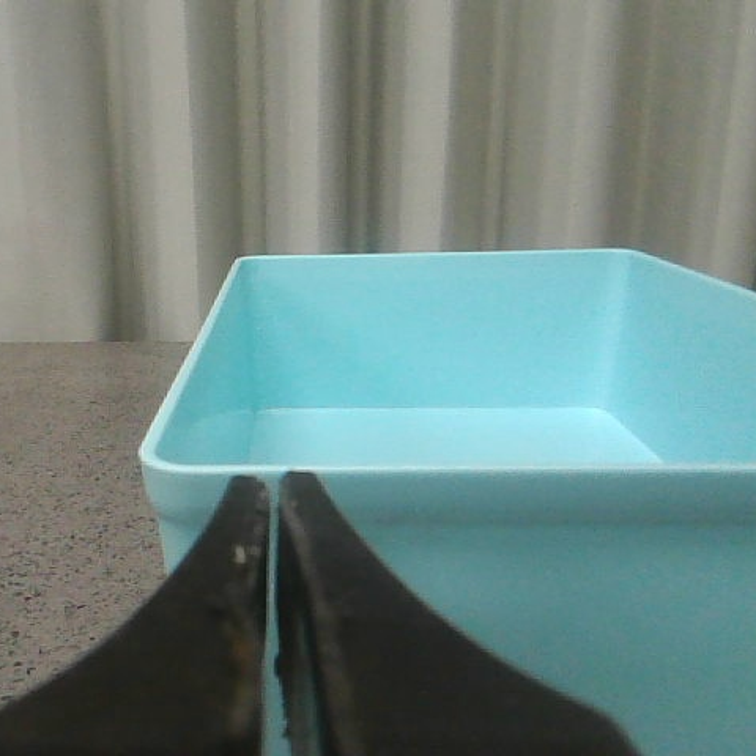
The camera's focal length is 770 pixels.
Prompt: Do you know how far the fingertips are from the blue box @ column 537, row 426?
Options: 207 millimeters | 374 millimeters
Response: 374 millimeters

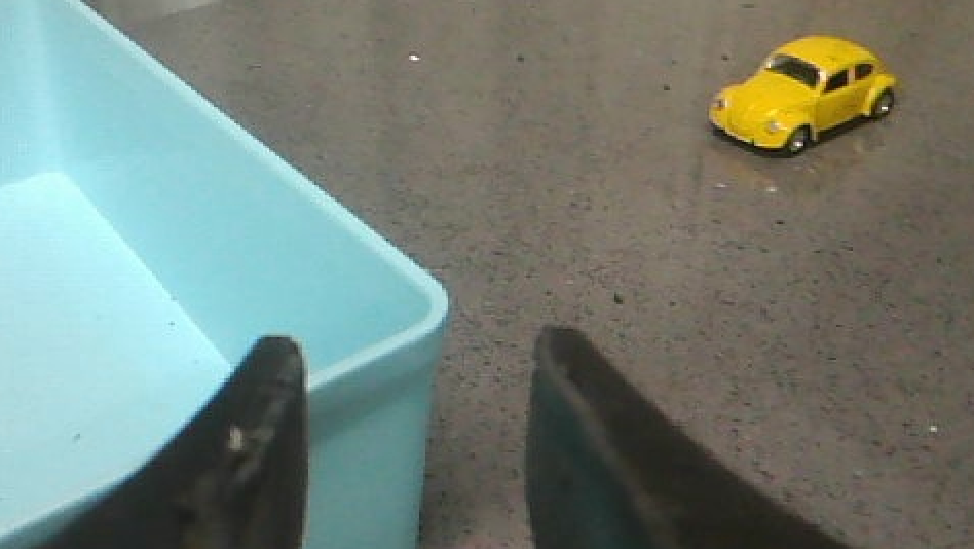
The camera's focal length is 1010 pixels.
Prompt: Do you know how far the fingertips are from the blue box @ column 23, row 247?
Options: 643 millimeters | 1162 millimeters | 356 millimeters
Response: 356 millimeters

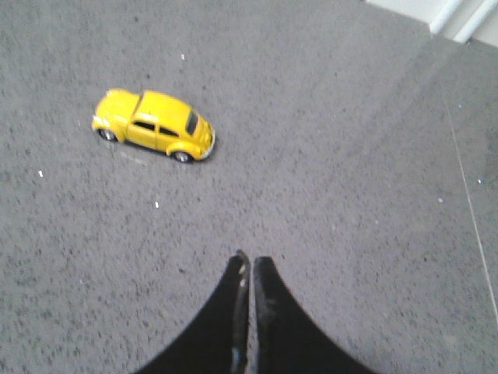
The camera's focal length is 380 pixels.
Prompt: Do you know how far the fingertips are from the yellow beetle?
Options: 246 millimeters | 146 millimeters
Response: 246 millimeters

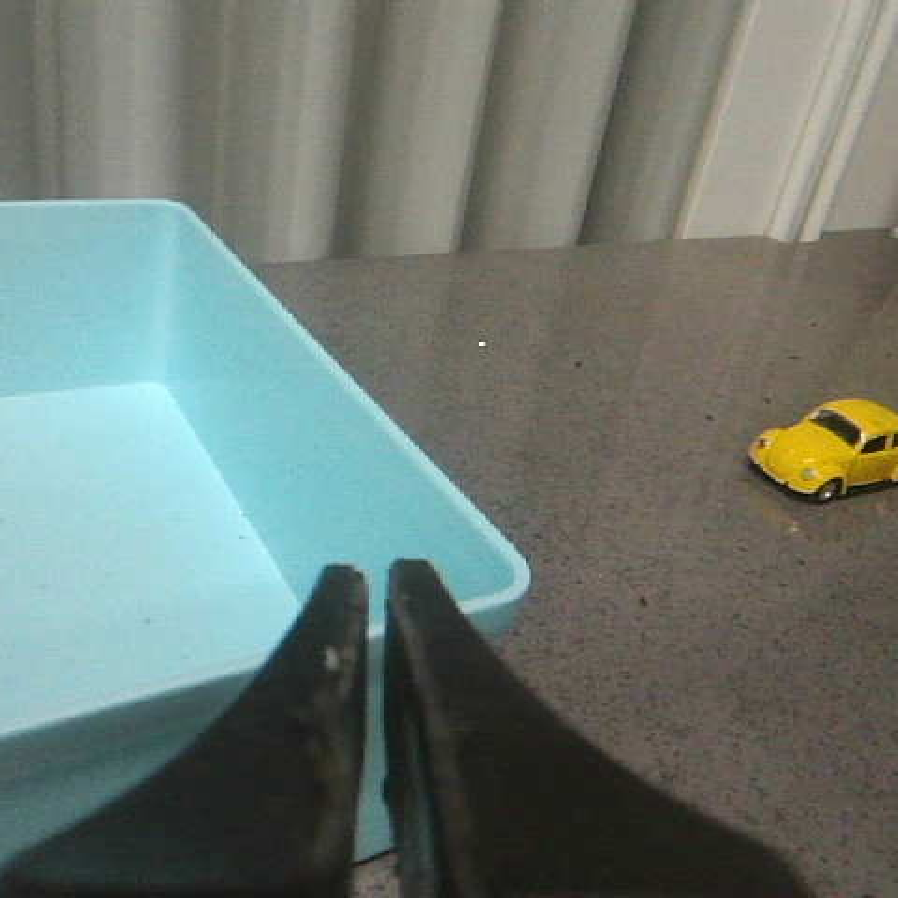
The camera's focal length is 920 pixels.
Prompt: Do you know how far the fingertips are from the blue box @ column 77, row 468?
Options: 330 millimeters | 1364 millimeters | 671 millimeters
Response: 330 millimeters

